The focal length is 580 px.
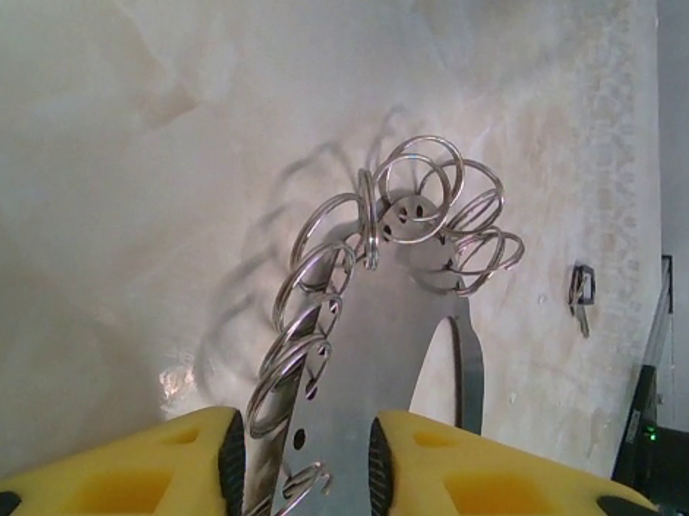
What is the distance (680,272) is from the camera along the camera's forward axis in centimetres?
73.6

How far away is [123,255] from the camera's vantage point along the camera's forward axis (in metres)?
0.086

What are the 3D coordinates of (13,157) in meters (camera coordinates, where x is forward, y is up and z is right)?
(0.071, 0.013, -0.043)

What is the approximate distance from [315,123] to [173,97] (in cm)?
3.9

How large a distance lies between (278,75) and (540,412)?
22.7cm

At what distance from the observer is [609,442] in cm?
43.8

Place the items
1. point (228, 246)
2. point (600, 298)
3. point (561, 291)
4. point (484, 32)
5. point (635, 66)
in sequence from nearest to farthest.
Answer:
point (228, 246)
point (484, 32)
point (561, 291)
point (600, 298)
point (635, 66)

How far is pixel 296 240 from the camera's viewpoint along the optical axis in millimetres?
121

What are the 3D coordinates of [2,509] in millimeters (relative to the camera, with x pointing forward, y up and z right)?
(60, -27, -37)

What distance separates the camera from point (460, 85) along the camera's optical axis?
186 millimetres

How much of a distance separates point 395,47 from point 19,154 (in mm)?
106

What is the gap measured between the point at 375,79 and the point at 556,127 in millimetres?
171

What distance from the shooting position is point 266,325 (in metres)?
0.114

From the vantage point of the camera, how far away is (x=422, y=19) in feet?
0.532

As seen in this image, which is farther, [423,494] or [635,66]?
[635,66]

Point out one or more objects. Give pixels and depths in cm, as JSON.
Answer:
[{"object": "pale stone-look worktop", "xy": [63, 92], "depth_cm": 7.6}]

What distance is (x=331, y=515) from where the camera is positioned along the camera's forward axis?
132 mm

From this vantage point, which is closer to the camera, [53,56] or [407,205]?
[53,56]
